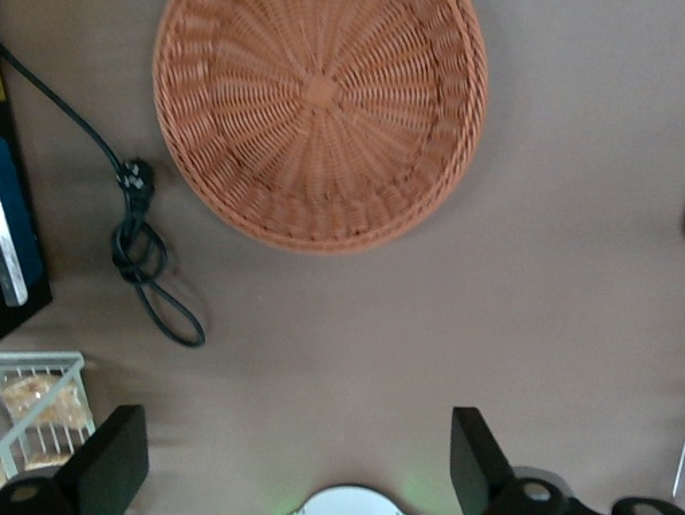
Question: Estimate depth: pixel column 280, row 12.
Answer: About 46.3 centimetres

Question: Hey, which is nearer the camera, pixel column 630, row 16 or pixel column 456, row 264?
Answer: Pixel column 630, row 16

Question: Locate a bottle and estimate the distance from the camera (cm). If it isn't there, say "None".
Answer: None

Question: Estimate depth: the basket seen at column 321, row 82. If it isn't there, say "None".
Answer: About 48.0 centimetres

